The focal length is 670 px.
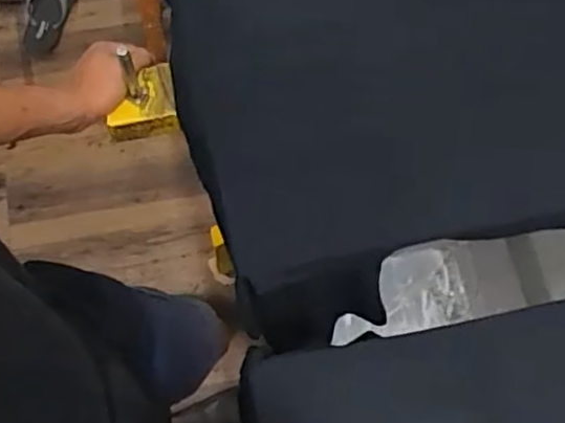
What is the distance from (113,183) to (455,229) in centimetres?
100.7

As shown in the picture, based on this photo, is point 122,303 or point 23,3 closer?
point 122,303

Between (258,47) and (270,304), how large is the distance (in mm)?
262

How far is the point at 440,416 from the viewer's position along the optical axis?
0.55m

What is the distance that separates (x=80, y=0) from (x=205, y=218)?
658 mm

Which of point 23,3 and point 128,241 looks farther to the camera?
point 23,3

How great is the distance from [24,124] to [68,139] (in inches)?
39.87

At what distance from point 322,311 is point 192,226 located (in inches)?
29.88

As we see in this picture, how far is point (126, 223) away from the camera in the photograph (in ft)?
4.78

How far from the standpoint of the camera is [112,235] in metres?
1.44

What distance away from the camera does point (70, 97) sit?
0.60 meters

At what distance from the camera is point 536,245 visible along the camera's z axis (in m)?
1.36

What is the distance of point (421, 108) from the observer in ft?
2.21

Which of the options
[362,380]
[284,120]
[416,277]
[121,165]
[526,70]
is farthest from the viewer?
[121,165]

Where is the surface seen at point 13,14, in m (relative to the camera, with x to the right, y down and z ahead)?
(-0.660, -0.484, 1.614)

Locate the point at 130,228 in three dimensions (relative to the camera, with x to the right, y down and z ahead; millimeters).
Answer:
(-329, 38, 1451)

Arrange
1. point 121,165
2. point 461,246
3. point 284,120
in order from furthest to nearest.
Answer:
point 121,165 > point 461,246 > point 284,120

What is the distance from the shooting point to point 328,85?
0.69m

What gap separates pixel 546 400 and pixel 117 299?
1.331 feet

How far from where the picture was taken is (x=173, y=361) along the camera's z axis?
709 millimetres

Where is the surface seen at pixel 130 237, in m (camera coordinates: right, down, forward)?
(-0.328, 0.056, 1.446)

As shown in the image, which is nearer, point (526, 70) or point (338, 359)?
point (338, 359)

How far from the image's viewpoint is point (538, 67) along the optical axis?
0.63 meters
